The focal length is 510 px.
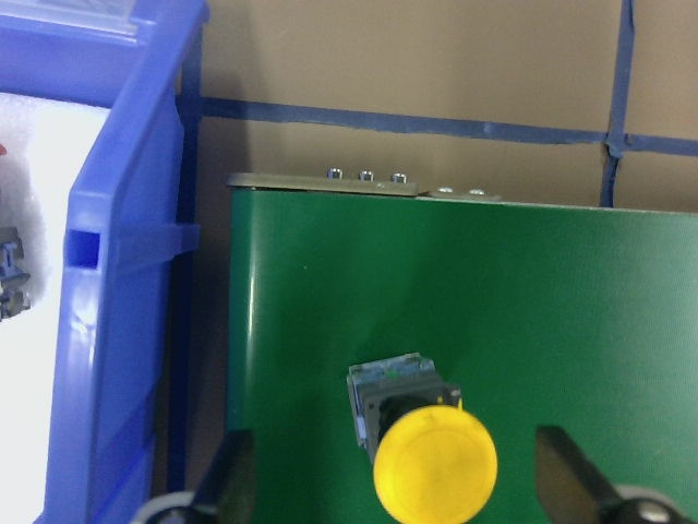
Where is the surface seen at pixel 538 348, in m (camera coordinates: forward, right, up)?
(0.229, 0.084, -0.038)

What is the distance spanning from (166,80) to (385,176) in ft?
0.452

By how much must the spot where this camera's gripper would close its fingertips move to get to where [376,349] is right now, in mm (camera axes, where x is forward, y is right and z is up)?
(62, -2, 20)

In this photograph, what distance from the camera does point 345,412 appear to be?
0.730 ft

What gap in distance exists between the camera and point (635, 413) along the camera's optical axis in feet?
0.776

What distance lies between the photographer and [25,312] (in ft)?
0.793

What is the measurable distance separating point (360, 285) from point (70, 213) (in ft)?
0.380

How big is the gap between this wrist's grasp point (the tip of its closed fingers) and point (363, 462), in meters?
0.072

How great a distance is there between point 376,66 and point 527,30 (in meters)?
0.091

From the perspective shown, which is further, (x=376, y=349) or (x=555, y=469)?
(x=376, y=349)

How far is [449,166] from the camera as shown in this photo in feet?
0.957

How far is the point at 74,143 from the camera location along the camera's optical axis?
0.784 ft

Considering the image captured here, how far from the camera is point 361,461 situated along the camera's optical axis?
0.737 ft

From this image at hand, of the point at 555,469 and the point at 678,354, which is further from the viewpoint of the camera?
the point at 678,354

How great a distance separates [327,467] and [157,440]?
11.4 cm

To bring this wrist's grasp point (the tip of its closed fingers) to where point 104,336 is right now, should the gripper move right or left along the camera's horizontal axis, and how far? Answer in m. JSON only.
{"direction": "left", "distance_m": 0.084}

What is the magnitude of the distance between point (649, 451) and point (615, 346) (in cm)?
5.4

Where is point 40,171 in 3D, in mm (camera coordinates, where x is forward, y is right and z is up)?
(238, -147, 43)

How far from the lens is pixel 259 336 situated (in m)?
0.216

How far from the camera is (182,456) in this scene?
0.286 metres

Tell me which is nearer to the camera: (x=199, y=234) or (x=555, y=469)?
(x=555, y=469)

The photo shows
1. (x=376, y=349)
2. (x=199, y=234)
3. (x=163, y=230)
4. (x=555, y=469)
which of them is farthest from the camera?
(x=199, y=234)

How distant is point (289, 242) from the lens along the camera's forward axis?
214mm

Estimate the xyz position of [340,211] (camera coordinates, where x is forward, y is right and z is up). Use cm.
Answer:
(21.5, -0.5, 2.2)

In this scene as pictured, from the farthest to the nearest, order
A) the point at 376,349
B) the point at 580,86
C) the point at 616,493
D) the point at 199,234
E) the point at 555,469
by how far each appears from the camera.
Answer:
the point at 580,86 → the point at 199,234 → the point at 376,349 → the point at 555,469 → the point at 616,493

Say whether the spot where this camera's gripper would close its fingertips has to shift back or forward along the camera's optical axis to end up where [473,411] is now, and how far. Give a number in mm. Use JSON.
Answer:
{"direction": "forward", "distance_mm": 68}

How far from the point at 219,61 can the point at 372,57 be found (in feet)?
0.274
